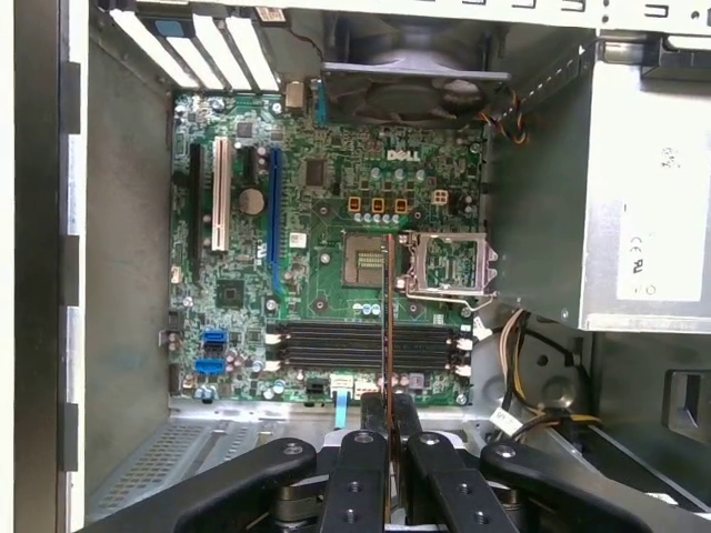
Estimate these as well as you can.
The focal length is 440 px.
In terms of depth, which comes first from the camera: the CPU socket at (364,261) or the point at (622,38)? the point at (622,38)
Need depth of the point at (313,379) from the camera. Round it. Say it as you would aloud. thirty-five centimetres
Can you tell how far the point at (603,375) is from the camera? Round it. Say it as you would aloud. thirty-five centimetres
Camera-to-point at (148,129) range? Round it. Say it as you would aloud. thirty-one centimetres
